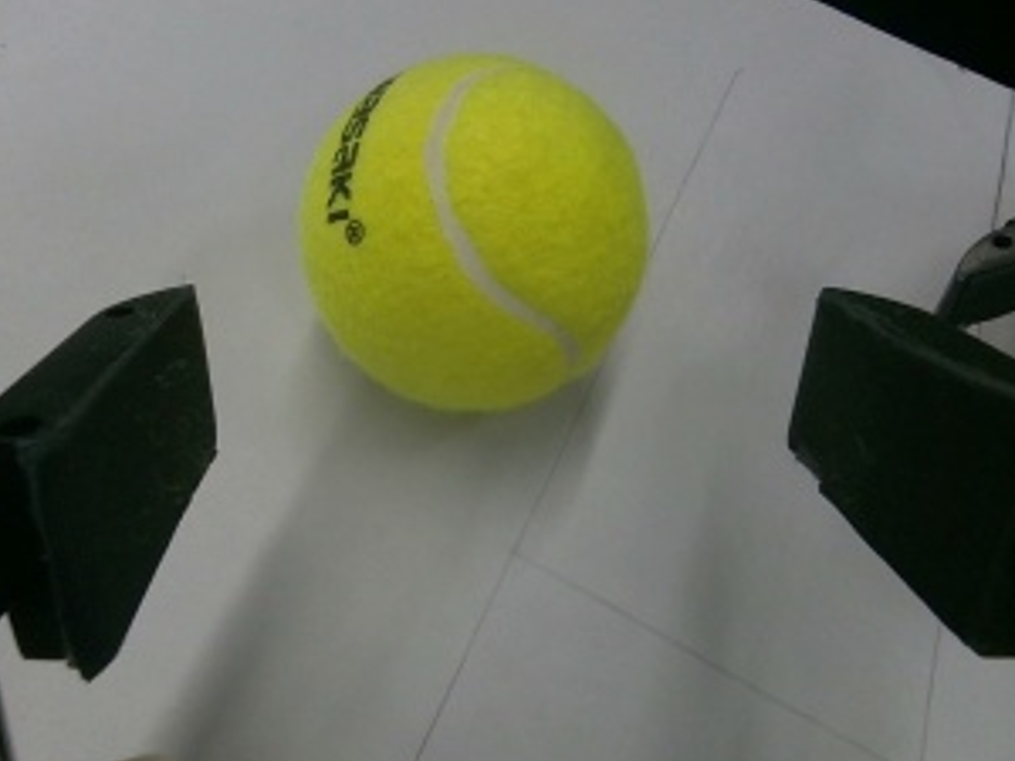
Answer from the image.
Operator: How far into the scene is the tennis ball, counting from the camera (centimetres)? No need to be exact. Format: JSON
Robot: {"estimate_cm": 11}
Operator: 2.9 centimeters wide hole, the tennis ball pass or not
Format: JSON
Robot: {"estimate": false}
